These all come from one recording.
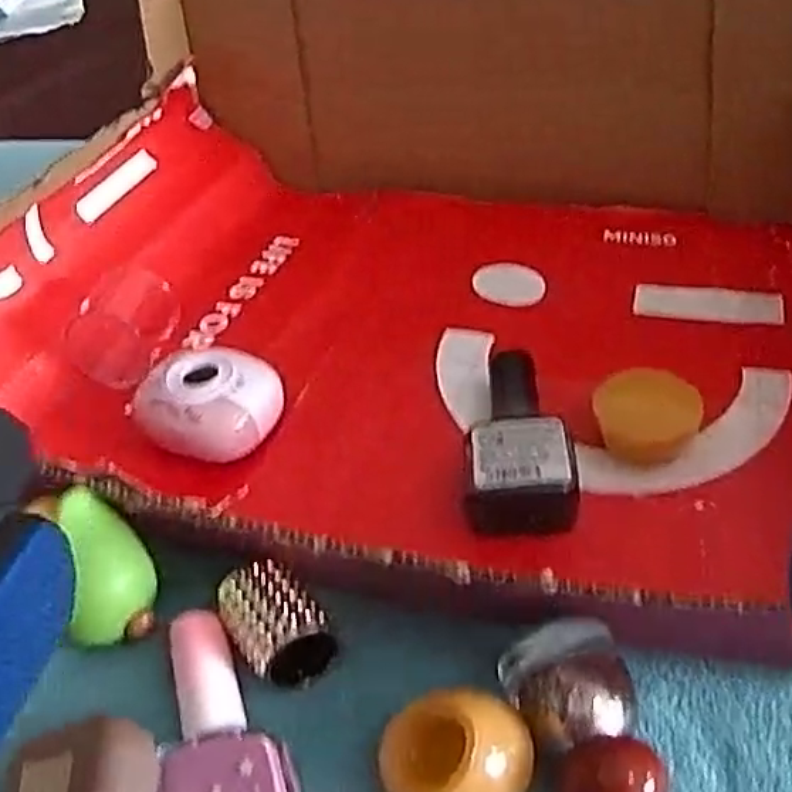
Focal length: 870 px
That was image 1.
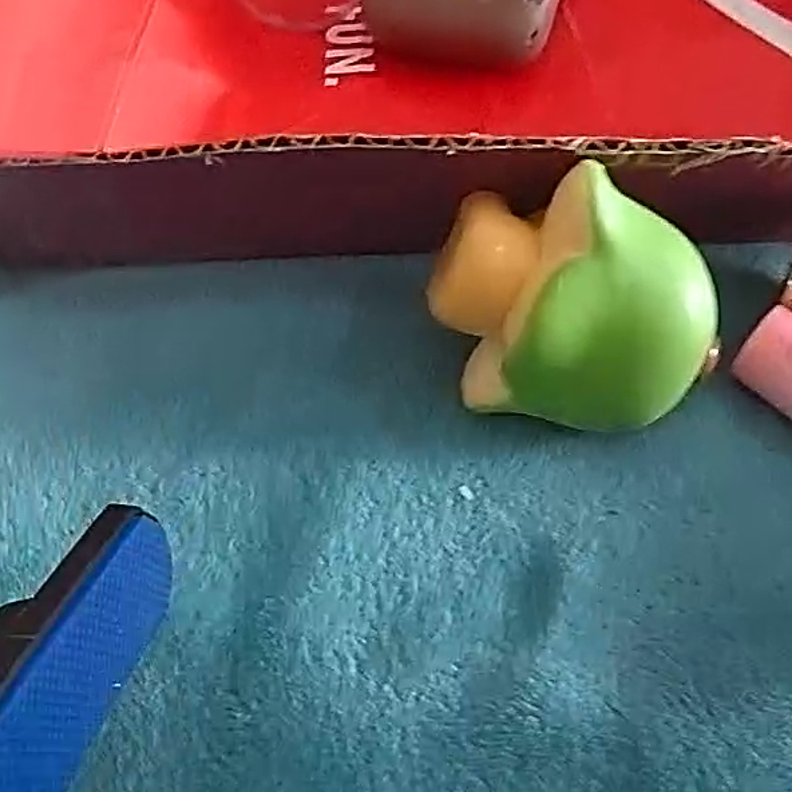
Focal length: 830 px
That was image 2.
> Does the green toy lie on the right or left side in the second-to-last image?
left
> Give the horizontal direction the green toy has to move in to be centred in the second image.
left
